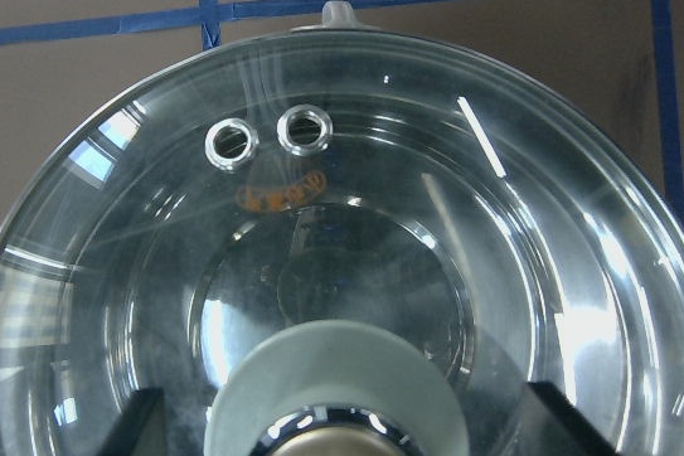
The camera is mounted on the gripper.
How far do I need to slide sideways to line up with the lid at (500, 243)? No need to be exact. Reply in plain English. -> Looks like 0.07 m to the right.
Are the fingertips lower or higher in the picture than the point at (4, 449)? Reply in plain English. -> In the picture, the fingertips appear higher than the point at (4, 449).
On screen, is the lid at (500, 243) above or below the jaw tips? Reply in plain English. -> The lid at (500, 243) appears above the jaw tips in the shot.
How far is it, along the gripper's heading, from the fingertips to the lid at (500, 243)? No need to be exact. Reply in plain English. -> 0.09 m ahead.
